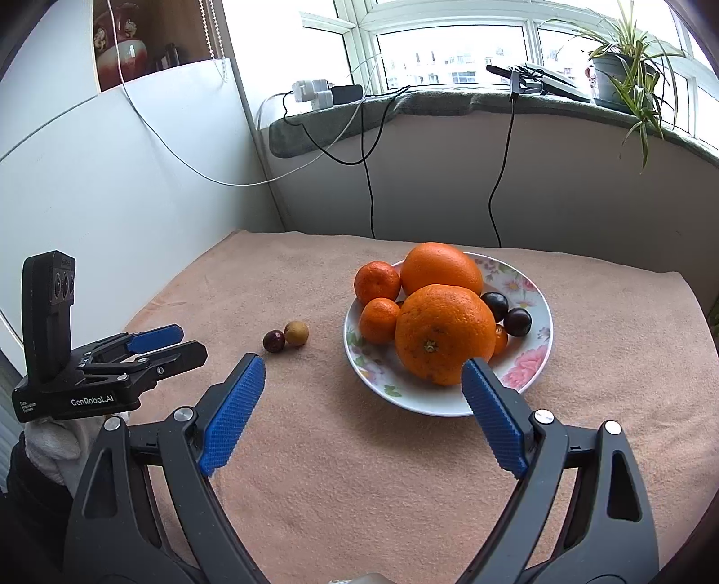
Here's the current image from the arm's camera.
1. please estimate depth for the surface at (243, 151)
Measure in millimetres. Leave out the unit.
528
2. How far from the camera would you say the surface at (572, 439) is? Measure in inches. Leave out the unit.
2.2
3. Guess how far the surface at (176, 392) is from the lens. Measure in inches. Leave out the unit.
9.4
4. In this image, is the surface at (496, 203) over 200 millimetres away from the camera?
Yep.
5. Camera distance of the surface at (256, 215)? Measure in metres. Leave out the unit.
0.601
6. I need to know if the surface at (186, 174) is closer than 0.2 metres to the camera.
Nope.
